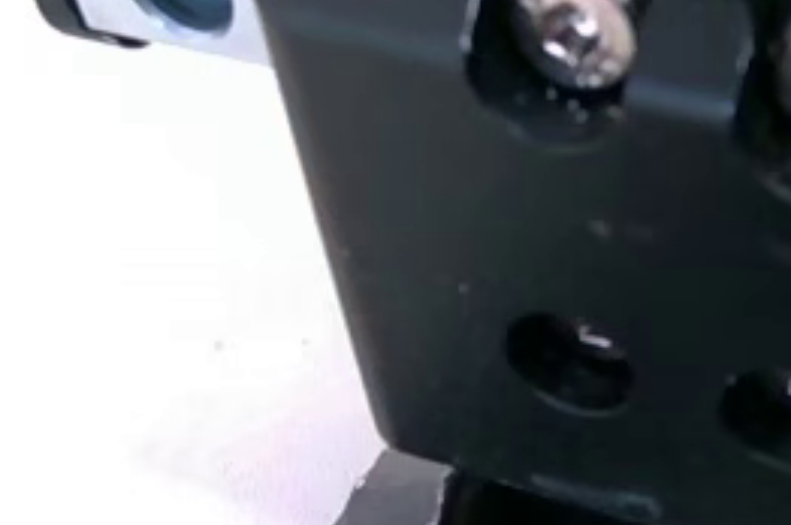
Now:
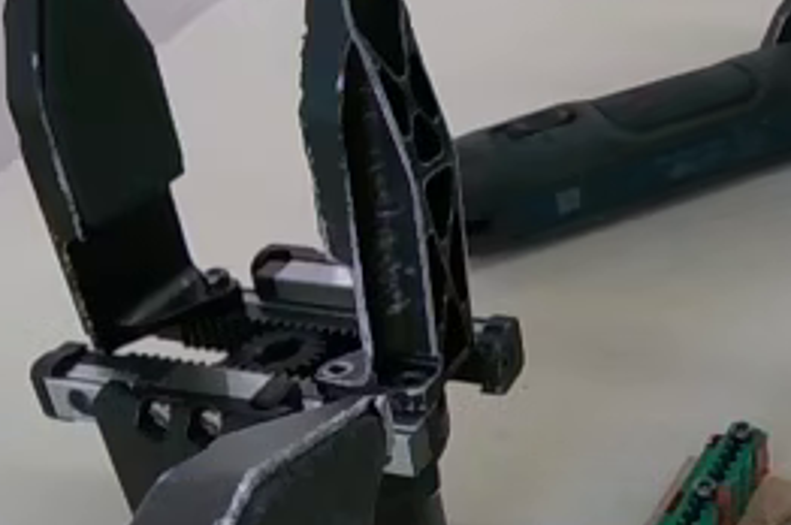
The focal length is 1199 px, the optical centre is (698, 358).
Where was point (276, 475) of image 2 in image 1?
on the gripper
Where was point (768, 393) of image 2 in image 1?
out of view
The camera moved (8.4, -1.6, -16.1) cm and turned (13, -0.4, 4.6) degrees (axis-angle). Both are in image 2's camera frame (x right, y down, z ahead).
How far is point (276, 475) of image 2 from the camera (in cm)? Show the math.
Match in image 1: it moves with the camera, so can't triangulate
Depth ≈ 8.0 cm
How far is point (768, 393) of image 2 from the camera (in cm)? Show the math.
Match in image 1: out of view, so can't triangulate
Depth ≈ 32.4 cm
